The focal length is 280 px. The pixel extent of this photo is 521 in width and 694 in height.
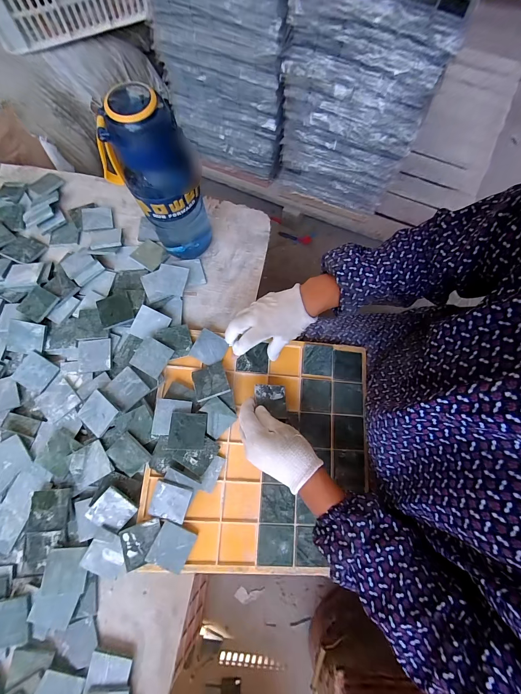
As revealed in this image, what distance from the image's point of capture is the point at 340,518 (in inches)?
11.97

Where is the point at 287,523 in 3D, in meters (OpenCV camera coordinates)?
(0.038, 0.253, 0.402)

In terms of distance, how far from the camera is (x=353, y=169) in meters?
0.828

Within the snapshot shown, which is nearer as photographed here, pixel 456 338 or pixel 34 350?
pixel 456 338

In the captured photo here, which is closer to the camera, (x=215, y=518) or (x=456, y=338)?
(x=456, y=338)

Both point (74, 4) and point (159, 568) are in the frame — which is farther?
point (74, 4)

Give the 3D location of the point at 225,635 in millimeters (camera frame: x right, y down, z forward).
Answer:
(-95, 781, 759)

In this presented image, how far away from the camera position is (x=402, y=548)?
0.283 m

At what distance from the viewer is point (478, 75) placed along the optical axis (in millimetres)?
1202

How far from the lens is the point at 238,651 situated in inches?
29.55

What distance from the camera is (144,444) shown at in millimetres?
386

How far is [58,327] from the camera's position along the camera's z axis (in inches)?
17.25

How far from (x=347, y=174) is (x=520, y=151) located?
3.827ft

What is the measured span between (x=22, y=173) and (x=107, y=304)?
35.5 cm

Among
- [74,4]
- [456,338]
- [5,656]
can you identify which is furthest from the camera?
[74,4]

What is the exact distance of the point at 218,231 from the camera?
501 millimetres

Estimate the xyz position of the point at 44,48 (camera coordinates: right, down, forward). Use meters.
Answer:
(-0.528, -0.730, 0.686)

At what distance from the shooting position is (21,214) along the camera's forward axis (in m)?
0.494

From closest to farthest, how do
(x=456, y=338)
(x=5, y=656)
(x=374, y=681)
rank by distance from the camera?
1. (x=456, y=338)
2. (x=5, y=656)
3. (x=374, y=681)

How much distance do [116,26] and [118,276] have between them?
2.591ft

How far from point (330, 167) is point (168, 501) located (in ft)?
3.102

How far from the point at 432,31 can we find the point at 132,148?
0.613 metres

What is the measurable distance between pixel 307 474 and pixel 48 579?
1.146 ft
